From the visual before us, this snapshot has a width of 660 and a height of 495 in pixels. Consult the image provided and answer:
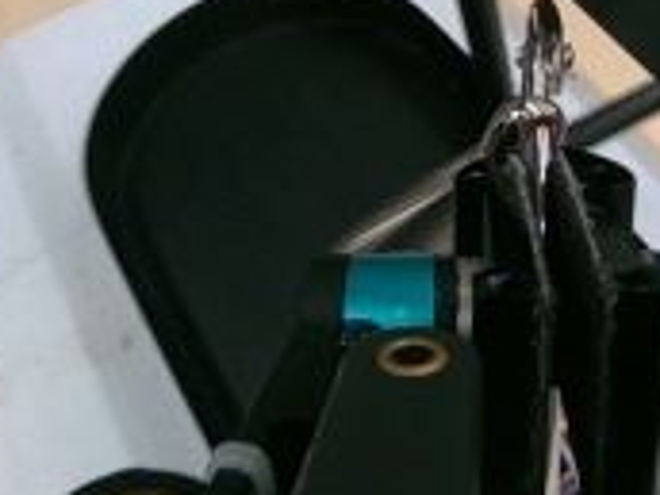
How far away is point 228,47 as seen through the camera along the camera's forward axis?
0.391 m

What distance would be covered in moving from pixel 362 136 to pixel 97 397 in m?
0.143

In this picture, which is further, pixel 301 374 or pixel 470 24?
pixel 470 24

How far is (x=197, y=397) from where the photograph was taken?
0.986 feet

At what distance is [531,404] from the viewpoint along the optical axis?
0.272 feet

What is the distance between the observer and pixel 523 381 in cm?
8.3

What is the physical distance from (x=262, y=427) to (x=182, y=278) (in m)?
0.271

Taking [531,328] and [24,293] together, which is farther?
[24,293]

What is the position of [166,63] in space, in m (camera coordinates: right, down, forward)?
(-0.071, -0.083, 0.383)

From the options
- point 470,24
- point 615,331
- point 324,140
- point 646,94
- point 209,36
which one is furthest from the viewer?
point 209,36

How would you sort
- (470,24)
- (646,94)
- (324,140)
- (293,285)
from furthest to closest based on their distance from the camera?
(324,140) > (293,285) > (470,24) > (646,94)

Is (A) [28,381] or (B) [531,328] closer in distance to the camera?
(B) [531,328]

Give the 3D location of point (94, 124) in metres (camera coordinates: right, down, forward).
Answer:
(-0.094, -0.051, 0.353)

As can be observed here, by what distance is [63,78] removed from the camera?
0.419m

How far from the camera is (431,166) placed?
1.094 feet

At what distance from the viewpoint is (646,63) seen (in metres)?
0.125

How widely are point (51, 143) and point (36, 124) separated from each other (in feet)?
0.052

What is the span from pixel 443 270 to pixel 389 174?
0.250 metres

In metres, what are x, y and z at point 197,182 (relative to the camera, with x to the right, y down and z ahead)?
(-0.054, -0.028, 0.361)

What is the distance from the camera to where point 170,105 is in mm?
386

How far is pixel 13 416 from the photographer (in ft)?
1.094

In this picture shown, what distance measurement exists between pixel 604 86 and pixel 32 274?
0.254 metres

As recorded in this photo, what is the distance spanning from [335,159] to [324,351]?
268 mm
